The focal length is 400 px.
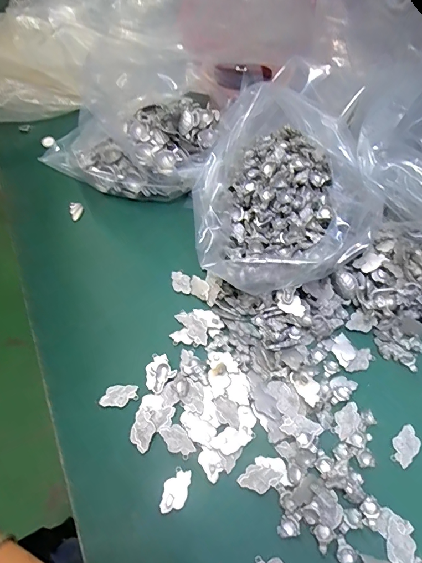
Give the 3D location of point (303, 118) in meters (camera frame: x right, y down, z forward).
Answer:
(0.095, -0.168, 0.411)

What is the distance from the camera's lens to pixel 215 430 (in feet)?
1.260

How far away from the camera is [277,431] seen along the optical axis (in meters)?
0.383

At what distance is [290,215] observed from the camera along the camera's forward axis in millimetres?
414

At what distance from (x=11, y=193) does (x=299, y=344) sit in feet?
1.634

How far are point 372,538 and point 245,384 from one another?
0.549 ft

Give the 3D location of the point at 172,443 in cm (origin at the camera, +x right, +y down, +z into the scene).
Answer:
(-3.7, 15.5, 37.9)

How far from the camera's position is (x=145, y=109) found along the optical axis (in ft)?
1.960

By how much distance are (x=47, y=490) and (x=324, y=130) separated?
1.048 meters

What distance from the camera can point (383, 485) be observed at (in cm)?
36.0

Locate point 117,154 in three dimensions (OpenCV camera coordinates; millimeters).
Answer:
(-134, -181, 570)

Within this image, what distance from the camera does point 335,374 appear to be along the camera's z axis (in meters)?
0.420

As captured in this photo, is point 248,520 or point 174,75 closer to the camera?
point 248,520

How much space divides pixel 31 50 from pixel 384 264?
26.97 inches

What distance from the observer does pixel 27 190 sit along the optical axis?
24.65 inches

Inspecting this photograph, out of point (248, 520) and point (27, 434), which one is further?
point (27, 434)

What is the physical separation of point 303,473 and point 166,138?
45.6 cm

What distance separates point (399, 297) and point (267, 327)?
0.472ft

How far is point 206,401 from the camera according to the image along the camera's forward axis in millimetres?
401

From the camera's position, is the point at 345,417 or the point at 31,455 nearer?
the point at 345,417

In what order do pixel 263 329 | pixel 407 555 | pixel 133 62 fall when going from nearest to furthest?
pixel 407 555 → pixel 263 329 → pixel 133 62

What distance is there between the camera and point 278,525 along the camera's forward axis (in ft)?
1.118

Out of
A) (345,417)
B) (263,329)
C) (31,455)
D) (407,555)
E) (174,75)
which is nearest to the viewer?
(407,555)
